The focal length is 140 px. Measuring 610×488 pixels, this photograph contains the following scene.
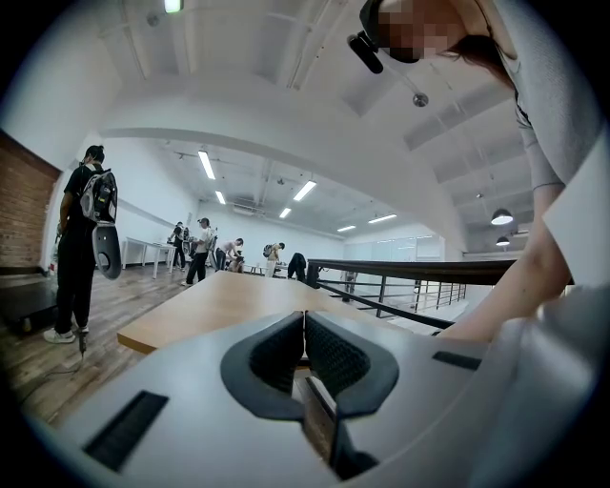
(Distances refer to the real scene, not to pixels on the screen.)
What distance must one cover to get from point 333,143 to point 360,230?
4499 millimetres

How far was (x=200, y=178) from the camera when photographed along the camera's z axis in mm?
4254

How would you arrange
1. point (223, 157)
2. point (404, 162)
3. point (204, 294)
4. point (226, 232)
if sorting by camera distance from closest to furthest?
1. point (204, 294)
2. point (404, 162)
3. point (223, 157)
4. point (226, 232)

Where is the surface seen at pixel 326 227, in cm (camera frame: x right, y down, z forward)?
(95.3, -64.0, 609.6)

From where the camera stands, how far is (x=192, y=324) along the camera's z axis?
296mm

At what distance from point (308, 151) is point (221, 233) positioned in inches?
202.64

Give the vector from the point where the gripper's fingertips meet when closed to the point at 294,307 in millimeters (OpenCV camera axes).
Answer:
(-51, 253, 532)

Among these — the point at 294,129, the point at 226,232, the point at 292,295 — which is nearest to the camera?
the point at 292,295

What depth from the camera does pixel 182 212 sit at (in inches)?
174.09

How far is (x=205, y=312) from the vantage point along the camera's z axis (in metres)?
0.392

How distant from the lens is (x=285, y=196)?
5.633 meters

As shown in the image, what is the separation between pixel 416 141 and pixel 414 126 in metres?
0.392

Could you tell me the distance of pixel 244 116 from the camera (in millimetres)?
1389

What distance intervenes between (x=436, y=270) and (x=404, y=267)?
150 mm

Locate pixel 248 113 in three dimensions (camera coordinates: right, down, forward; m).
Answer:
(-0.711, -1.638, 1.406)

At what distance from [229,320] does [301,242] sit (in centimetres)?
590.2

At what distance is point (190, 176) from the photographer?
13.152 ft

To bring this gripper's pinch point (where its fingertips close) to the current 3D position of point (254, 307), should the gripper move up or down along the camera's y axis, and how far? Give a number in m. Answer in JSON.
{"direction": "down", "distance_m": 0.219}

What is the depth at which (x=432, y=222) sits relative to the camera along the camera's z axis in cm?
295.9

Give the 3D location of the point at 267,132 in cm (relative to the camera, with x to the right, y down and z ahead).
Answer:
(-45.2, -134.6, 149.6)

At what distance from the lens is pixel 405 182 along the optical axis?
2.490 meters

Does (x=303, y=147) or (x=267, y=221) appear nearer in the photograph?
(x=303, y=147)

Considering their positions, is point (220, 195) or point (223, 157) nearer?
point (223, 157)

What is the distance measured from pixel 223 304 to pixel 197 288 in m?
0.222

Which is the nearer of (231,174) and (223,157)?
(223,157)

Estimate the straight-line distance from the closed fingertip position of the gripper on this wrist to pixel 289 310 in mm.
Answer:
548

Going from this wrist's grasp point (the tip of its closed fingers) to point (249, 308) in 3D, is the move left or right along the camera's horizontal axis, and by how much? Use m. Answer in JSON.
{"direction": "left", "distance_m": 0.228}
